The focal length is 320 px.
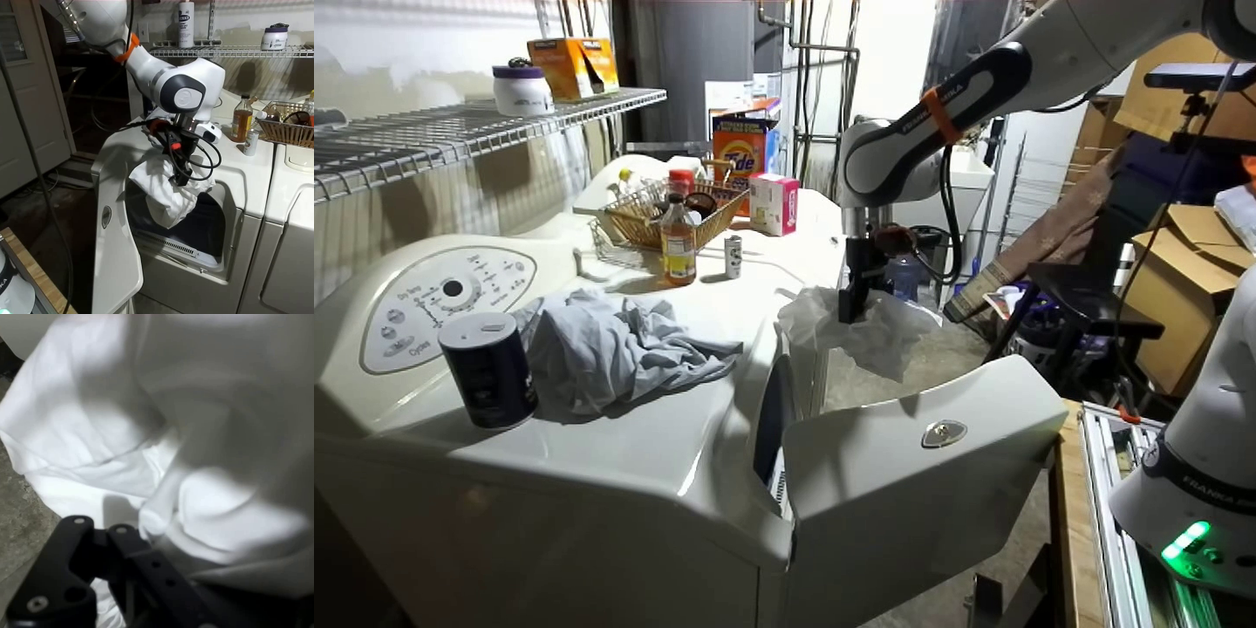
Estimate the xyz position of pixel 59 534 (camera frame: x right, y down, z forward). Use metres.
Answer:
(-0.036, 0.023, 0.114)

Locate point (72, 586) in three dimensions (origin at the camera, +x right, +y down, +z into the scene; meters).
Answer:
(-0.024, 0.033, 0.088)

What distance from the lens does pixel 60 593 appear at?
8.5 cm

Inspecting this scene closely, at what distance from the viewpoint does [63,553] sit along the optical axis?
103mm

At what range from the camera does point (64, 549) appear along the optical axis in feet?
0.345

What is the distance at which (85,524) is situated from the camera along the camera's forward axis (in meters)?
0.123

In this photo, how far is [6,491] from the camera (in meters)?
0.987

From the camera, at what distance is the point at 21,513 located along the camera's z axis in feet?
3.276

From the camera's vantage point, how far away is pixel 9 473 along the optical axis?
3.229ft

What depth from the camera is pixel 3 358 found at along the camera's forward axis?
91.5cm

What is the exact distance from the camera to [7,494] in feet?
3.239
